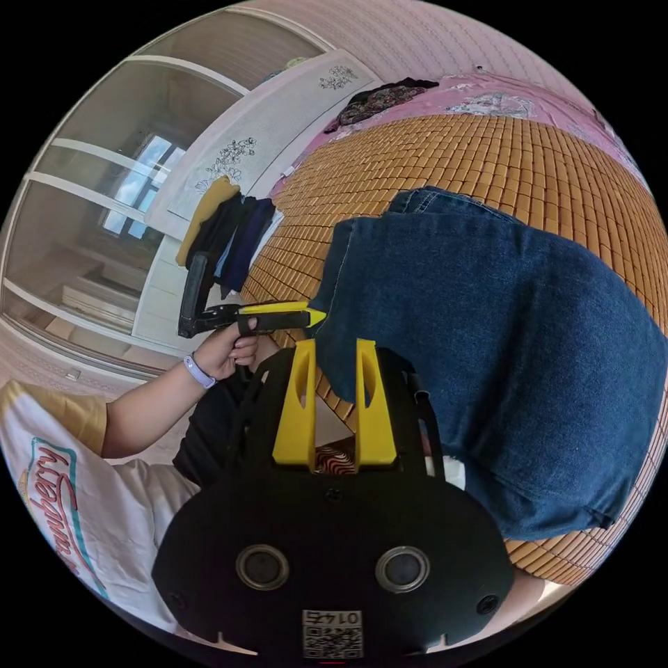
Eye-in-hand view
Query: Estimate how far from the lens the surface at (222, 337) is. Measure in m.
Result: 0.244 m.
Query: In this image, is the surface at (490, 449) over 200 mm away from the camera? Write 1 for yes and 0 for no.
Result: 0
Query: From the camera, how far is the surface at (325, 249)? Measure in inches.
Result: 13.9 in.
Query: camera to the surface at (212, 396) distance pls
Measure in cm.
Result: 31.1 cm.
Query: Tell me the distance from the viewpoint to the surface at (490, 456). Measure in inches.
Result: 4.3 in.
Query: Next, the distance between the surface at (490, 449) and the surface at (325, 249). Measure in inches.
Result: 15.1 in.
